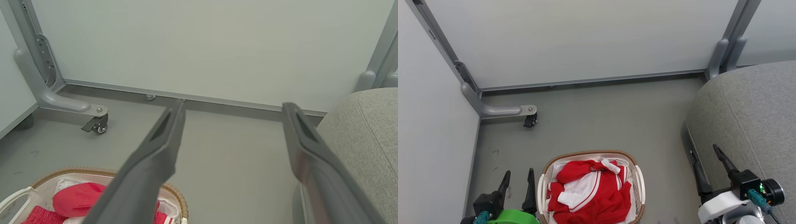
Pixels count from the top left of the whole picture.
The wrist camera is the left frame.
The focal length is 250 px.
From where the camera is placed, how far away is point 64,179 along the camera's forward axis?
19.65 inches

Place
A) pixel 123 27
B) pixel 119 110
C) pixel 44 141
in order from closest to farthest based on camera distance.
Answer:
pixel 123 27, pixel 44 141, pixel 119 110

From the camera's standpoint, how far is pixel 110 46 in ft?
2.448

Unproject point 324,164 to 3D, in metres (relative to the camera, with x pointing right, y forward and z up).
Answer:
(0.039, 0.073, -0.016)

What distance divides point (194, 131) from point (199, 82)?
0.506ft

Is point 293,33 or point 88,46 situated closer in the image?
point 293,33

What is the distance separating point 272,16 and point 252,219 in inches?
19.07

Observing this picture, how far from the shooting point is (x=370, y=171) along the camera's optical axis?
283mm

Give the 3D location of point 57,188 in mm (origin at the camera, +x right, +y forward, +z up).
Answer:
(-266, 497, -143)

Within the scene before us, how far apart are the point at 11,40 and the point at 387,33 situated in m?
0.953

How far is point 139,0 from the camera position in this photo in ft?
2.080

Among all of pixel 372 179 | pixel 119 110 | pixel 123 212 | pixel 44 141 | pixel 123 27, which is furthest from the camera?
pixel 119 110

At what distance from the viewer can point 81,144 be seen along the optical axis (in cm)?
75.6

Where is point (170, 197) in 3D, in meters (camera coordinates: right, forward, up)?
(-0.048, 0.461, -0.153)

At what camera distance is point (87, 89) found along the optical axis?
965 millimetres

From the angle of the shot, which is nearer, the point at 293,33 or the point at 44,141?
the point at 293,33

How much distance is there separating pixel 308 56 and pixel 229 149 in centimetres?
34.3

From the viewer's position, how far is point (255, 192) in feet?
2.004

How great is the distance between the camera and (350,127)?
1.128ft

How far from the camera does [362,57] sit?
587mm

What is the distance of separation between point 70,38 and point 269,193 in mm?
726

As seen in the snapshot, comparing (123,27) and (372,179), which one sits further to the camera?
(123,27)

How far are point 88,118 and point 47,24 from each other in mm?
311
